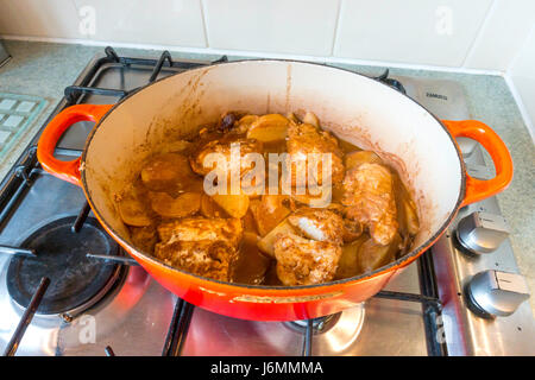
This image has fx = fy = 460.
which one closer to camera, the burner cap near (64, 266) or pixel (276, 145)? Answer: The burner cap near (64, 266).
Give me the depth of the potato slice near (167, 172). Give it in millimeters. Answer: 417 millimeters.
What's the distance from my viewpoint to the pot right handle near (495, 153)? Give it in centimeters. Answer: 33.5 centimeters.
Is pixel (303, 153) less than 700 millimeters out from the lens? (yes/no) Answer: Yes.
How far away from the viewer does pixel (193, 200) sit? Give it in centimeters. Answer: 40.4 centimeters.
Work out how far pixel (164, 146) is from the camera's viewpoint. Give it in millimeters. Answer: 440 millimeters.
